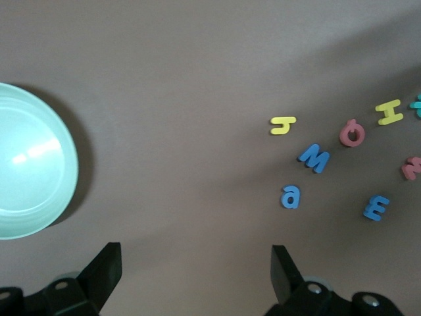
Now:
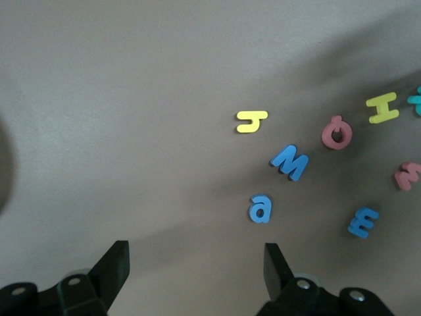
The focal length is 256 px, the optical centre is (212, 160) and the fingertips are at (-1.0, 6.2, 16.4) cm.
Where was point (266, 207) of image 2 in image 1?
[295, 195]
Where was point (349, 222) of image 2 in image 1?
[364, 207]
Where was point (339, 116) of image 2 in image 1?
[353, 119]
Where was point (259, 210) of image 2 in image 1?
[290, 197]
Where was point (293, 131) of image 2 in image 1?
[316, 132]
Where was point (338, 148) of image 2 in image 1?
[353, 145]
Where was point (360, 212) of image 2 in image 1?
[373, 199]
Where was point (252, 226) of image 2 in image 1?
[284, 211]
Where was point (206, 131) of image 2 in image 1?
[245, 134]
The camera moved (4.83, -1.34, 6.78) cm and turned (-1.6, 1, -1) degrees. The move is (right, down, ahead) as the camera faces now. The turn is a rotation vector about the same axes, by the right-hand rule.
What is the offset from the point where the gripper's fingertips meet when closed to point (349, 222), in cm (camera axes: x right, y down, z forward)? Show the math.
Same point in image 1: (364, 207)
Lens distortion: small
Without the rotation = (364, 207) rotated by (1.6, -1, 1) degrees = (357, 202)
Shift in y = 202 − 222 = -20 px
Pixels from centre = 202 − 160 = 42 px
Depth = (focal length × move down − pixels from centre × move ahead) ÷ shift = (256 × (-1.34) − 42 × 6.78) ÷ (-20) = (-343.04 − 284.76) ÷ (-20) = -627.8 ÷ (-20) = 31.4 cm
Right of the camera ≈ 17.0 cm
Down from the camera ≈ 7.6 cm
From the fingertips = (right, down, depth) − fingertips = (17.0, 7.6, 31.4) − (-1.0, 6.2, 16.4) = (18.0, 1.4, 15.0) cm
Between the fingers? no
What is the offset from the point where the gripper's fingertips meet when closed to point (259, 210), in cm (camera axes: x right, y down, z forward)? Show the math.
Same point in image 1: (290, 197)
Lens distortion: small
Without the rotation = (290, 197) rotated by (1.6, -1, 1) degrees = (284, 191)
Shift in x = 284 − 259 = 25 px
Pixels from centre = 284 − 212 = 72 px
Depth = (focal length × move right − pixels from centre × move ahead) ÷ shift = (256 × 4.83 − 72 × 6.78) ÷ 25 = (1236.48 − 488.16) ÷ 25 = 748.32 ÷ 25 = 29.9 cm
Right of the camera = (x − centre x) × depth ÷ focal length = (259 − 212) × 29.9 ÷ 256 = 5.5 cm
Down from the camera = (y − centre y) × depth ÷ focal length = (210 − 160) × 29.9 ÷ 256 = 5.8 cm
From the fingertips = (right, down, depth) − fingertips = (5.5, 5.8, 29.9) − (-1.0, 6.2, 16.4) = (6.5, -0.4, 13.5) cm
Between the fingers? no
